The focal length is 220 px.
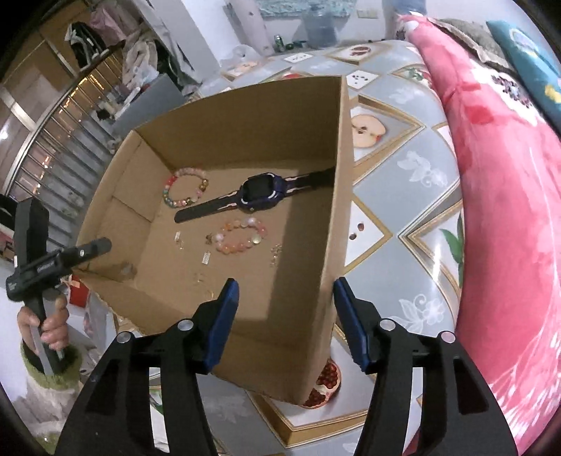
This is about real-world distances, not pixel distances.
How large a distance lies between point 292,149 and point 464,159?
214 mm

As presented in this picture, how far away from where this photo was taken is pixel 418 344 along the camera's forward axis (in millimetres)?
63

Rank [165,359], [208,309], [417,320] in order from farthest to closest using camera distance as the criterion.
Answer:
[417,320] > [208,309] > [165,359]

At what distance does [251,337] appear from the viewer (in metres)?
0.186

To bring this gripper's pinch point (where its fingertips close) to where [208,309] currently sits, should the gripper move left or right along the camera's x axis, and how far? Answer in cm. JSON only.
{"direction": "left", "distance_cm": 3.4}

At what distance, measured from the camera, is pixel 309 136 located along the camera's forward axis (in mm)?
209

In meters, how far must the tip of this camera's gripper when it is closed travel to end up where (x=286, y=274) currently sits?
0.072

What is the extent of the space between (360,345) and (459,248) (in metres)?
0.163

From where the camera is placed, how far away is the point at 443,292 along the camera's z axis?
5.63 inches

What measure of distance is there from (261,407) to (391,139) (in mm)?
319

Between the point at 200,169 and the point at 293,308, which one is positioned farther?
the point at 200,169

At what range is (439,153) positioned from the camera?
18.5cm

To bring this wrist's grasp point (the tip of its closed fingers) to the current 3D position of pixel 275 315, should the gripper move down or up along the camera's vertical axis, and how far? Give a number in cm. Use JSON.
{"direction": "down", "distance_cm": 4.2}

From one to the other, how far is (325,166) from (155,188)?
25.4 cm

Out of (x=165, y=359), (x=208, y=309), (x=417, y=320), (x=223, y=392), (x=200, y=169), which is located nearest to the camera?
(x=165, y=359)

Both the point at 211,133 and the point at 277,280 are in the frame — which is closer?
the point at 277,280

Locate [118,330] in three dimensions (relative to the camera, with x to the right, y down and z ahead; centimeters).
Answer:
(-26.7, 15.9, 23.7)

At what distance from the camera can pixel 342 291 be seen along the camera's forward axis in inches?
3.91

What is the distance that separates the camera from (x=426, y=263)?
156 mm

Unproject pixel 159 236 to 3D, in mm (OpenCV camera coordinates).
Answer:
(-183, 9, 273)

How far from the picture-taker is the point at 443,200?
0.169 m

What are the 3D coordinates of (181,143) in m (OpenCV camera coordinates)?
(-0.143, -0.119, 0.251)

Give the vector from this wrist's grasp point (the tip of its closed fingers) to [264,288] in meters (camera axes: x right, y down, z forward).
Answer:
(-0.022, 0.019, 0.073)

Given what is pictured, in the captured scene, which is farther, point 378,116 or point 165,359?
point 378,116

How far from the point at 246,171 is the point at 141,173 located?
16.5 cm

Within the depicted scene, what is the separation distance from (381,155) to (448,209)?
0.312 ft

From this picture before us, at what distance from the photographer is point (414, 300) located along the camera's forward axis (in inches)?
5.93
